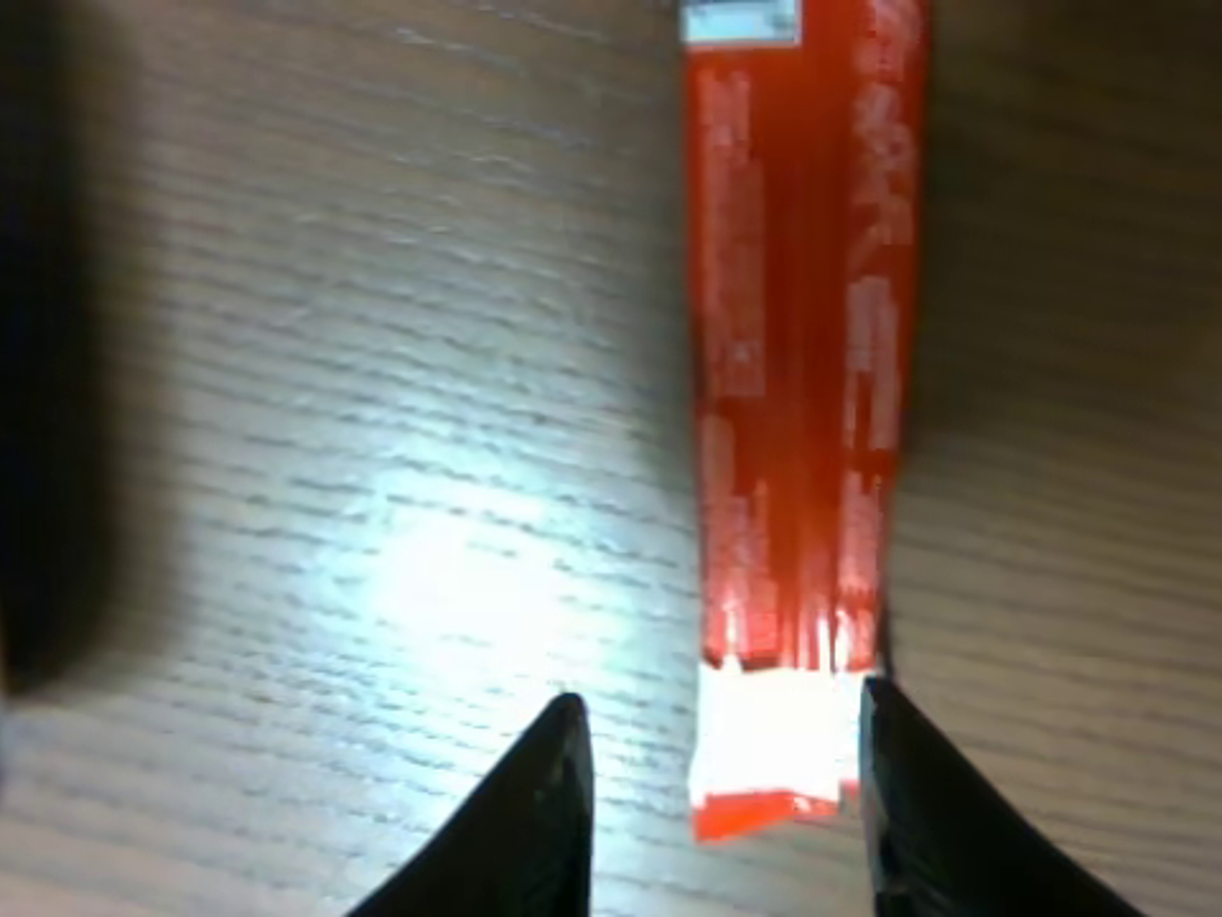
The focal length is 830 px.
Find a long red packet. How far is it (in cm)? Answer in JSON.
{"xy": [790, 380], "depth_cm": 10.9}
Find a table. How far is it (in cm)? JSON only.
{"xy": [357, 510], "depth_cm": 12.5}
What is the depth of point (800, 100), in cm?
9.9
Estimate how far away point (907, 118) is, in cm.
10.3
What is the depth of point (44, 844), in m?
0.144
